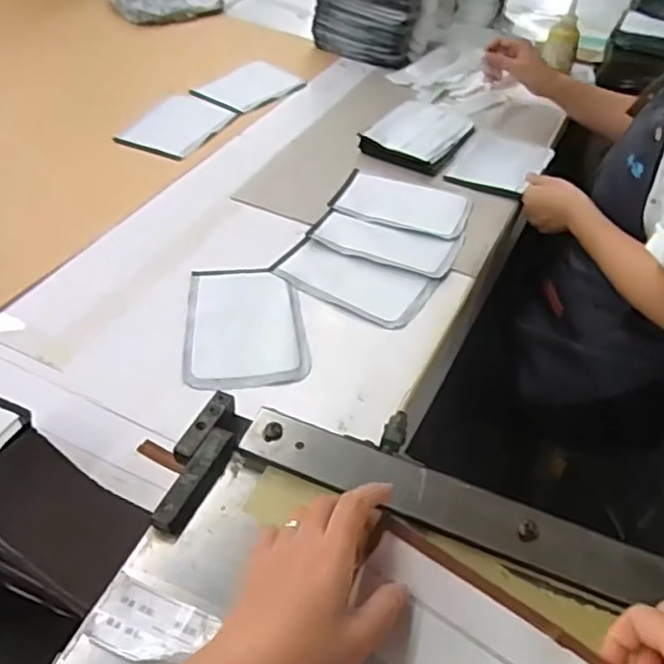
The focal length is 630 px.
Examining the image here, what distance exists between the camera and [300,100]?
1.122 meters

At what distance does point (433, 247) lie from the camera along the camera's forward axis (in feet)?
2.728

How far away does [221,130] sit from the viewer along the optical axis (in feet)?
3.408

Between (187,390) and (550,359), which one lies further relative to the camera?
(550,359)

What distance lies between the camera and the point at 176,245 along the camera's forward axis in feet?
2.691

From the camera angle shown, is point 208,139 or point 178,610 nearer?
point 178,610

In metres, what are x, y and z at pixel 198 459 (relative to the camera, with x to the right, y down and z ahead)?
(-0.091, 0.087, 0.433)

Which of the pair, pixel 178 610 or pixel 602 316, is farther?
pixel 602 316

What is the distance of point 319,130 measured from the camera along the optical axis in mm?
1026

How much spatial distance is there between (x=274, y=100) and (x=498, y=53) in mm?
386

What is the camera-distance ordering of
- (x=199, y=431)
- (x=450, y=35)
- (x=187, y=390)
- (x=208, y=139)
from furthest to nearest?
(x=450, y=35)
(x=208, y=139)
(x=187, y=390)
(x=199, y=431)

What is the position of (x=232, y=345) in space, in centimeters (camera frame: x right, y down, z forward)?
(-11.0, 1.5, 70.1)

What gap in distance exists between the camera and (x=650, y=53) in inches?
45.55

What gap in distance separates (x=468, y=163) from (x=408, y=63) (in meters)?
0.377

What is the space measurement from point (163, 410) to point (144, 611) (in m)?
0.285

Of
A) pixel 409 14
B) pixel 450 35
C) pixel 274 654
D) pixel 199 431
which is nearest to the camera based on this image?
pixel 274 654

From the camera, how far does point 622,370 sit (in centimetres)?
87.7

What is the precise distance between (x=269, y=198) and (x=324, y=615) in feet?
2.194

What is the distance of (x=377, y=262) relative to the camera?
808mm

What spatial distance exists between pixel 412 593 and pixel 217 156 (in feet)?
2.521

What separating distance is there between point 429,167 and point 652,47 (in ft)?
1.783

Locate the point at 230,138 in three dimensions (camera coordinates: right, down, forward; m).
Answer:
(-0.163, -0.310, 1.015)

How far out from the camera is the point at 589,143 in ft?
4.078
